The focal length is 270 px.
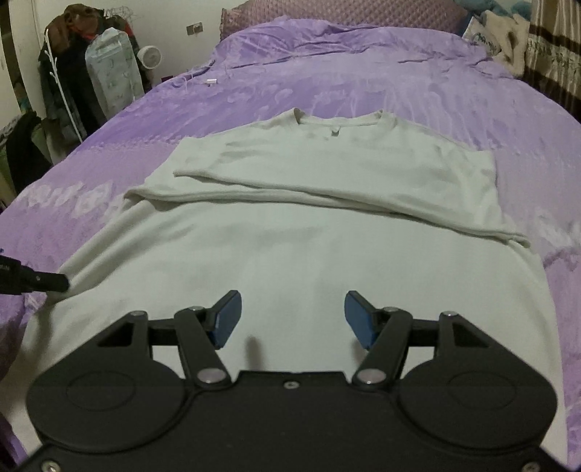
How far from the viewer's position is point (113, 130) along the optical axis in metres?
0.64

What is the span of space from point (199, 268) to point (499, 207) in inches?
11.97

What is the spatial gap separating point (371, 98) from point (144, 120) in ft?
1.97

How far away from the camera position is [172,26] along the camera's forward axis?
1.71 m

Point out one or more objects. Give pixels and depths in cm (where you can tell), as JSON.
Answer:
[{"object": "small fan", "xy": [150, 58], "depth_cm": 162.3}, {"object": "coat rack", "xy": [61, 86]}, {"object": "pale grey-white T-shirt", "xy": [291, 247], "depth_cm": 21.8}, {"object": "purple bedspread", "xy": [327, 73], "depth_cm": 70.1}]

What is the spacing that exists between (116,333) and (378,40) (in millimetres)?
1558

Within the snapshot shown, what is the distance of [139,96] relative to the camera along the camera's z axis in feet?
4.78

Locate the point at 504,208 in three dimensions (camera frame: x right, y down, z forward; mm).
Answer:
(231, -30, 222)

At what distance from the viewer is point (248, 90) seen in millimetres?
688

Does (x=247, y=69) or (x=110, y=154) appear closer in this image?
(x=110, y=154)

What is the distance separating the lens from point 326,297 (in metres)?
0.18

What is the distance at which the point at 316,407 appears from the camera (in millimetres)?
49

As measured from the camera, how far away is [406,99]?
1.575 ft

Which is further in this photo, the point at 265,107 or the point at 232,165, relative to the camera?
the point at 265,107

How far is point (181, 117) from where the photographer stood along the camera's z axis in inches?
23.06

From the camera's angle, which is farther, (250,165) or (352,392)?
(250,165)

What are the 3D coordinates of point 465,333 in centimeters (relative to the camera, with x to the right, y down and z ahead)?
(5.8, 3.2, 7.1)

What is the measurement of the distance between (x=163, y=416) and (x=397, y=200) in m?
0.24
